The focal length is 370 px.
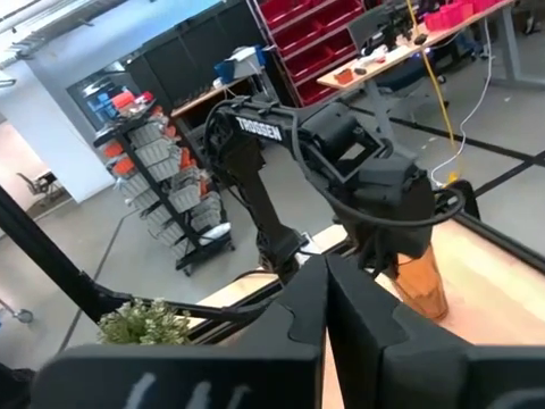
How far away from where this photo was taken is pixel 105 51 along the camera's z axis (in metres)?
4.752

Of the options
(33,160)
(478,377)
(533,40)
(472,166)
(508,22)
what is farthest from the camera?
(33,160)

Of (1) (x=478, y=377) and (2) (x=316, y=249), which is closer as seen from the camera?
(1) (x=478, y=377)

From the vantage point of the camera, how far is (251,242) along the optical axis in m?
2.730

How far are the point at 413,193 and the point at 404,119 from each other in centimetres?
327.8

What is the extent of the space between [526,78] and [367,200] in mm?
3214

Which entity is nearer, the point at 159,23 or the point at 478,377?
the point at 478,377

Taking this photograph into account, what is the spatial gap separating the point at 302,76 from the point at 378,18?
5.419 ft

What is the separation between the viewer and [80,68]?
478.8cm

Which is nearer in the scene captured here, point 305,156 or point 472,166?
point 305,156

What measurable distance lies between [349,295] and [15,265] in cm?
629.6

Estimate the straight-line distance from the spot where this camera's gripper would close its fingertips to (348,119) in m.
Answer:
0.366

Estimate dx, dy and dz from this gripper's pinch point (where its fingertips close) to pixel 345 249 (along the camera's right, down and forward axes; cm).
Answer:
(15.3, 8.3, 71.7)

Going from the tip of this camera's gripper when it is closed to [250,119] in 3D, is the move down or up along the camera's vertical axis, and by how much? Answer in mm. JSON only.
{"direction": "up", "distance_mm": 142}

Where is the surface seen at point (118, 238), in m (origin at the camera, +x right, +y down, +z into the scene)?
(-1.768, 0.386, 4.257)

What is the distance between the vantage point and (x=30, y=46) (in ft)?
15.220

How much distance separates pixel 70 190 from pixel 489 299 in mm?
5594

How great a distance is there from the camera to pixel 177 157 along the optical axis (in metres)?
2.669

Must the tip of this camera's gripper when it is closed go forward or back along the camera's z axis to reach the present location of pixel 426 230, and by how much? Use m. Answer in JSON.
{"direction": "forward", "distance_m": 0.340}

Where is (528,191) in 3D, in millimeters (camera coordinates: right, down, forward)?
(1380, -71, 1898)

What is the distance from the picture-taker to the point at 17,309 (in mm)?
3866

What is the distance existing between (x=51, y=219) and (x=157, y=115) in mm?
3389

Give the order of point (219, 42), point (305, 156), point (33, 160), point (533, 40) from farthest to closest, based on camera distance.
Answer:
point (33, 160), point (219, 42), point (533, 40), point (305, 156)

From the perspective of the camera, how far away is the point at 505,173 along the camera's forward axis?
2101 mm

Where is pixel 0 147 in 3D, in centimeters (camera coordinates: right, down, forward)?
(-360.9, -76.3, 494.0)

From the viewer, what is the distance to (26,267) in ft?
16.137

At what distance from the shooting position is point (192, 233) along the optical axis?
9.236 ft
